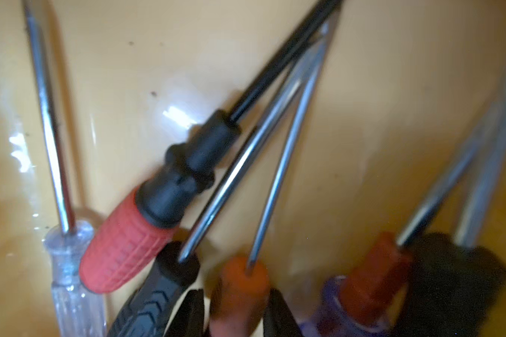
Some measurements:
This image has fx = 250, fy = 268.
<question>The grey-black handle seen at [147, 316] is on the left or the right of the end effector?</question>
<answer>left</answer>
<question>According to the camera on the gripper, do we move up or down to point at the orange-handled screwdriver seen at [238, 284]?</question>
<answer>up</answer>
